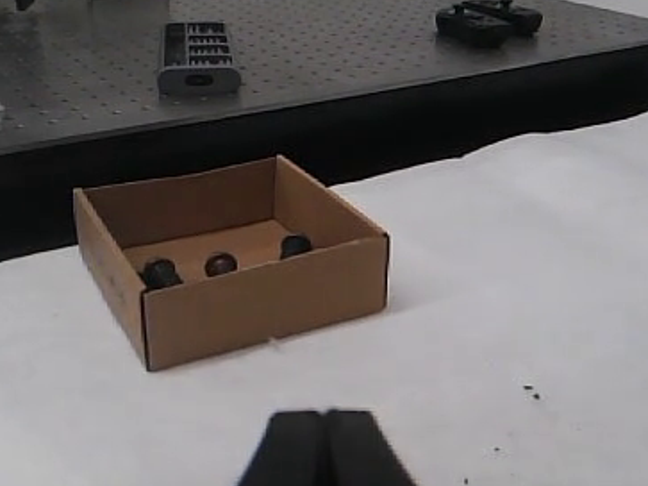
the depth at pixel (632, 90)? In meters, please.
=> 0.946 meters
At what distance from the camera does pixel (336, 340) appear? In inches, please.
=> 19.5 inches
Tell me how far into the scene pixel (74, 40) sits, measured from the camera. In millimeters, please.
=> 919 millimeters
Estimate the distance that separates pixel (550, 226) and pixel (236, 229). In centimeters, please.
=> 22.7 centimeters
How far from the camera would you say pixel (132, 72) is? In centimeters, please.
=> 80.6 centimeters
